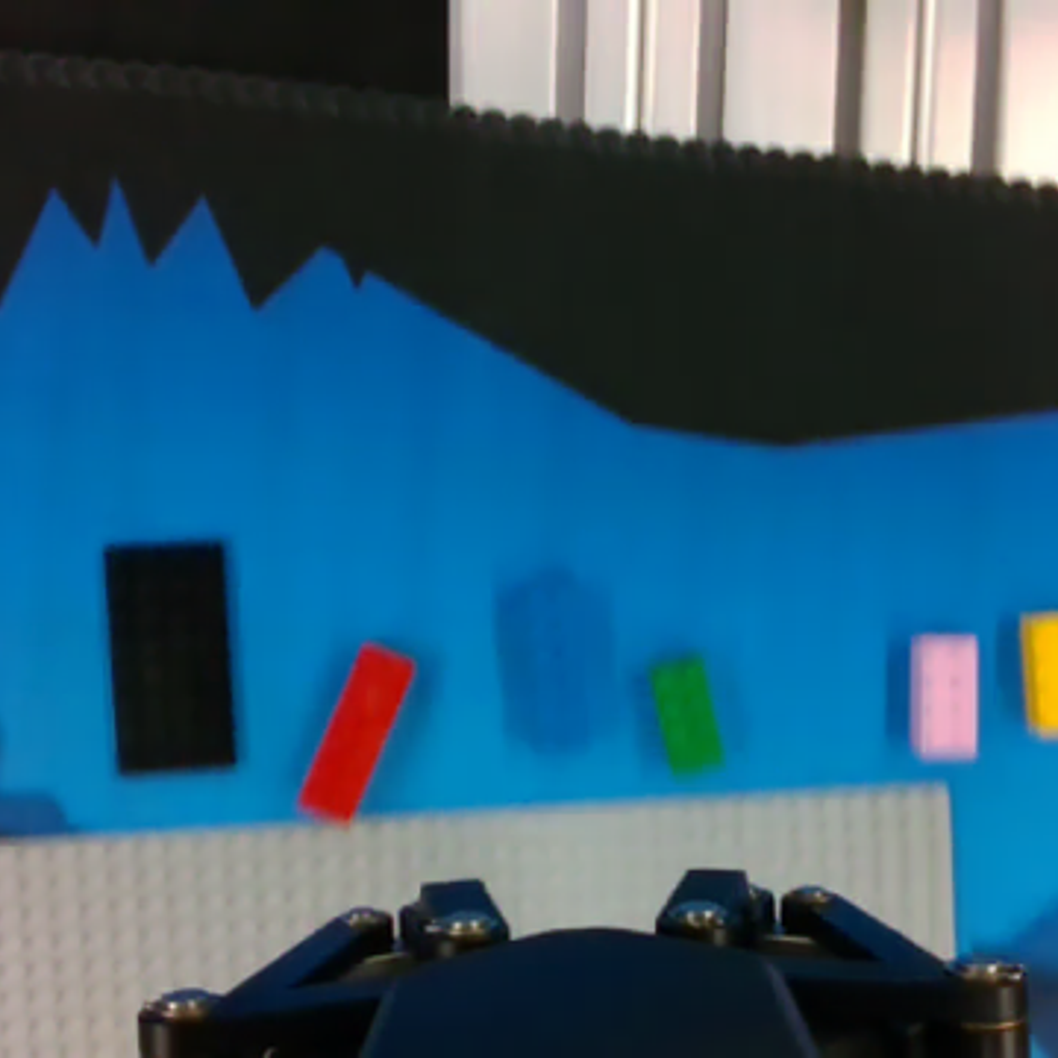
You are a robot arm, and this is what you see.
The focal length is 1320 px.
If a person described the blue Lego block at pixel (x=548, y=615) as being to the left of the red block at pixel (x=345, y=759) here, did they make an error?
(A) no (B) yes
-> (B) yes
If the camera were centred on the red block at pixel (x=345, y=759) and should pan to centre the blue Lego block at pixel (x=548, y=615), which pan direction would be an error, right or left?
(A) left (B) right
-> (A) left
